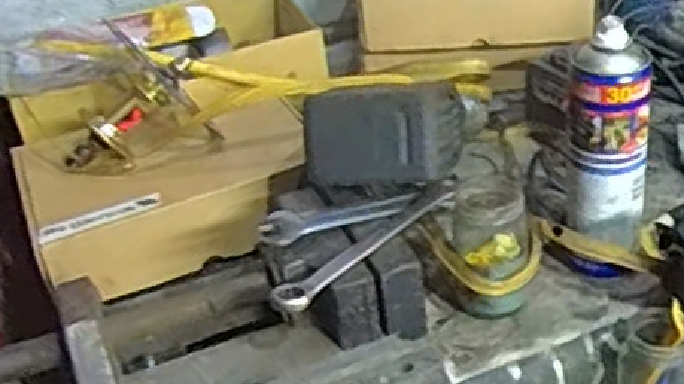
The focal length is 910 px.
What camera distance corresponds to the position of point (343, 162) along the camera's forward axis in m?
0.723

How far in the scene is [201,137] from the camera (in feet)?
2.994

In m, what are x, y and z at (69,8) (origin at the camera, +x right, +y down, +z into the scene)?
(-0.326, -0.224, 1.146)

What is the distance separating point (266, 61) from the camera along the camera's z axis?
1013 mm

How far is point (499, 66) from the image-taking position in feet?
3.427

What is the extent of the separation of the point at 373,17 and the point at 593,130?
0.404m

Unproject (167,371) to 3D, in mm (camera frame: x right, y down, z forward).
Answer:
(-124, 130, 685)

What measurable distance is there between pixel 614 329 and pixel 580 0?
0.431 meters

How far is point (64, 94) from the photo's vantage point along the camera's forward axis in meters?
0.950

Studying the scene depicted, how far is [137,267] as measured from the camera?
0.825 metres

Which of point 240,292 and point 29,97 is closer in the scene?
point 240,292

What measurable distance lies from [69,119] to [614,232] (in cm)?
55.3

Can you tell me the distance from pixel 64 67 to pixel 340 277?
0.457m

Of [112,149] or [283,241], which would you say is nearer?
[283,241]

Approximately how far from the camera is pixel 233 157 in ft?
2.931

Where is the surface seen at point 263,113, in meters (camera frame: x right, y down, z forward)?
(-0.078, -0.080, 0.937)

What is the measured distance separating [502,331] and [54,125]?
50.5 centimetres

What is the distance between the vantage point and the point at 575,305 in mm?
747

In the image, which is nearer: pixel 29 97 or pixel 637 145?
pixel 637 145

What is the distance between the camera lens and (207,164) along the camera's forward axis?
0.892m

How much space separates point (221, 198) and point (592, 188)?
13.01 inches
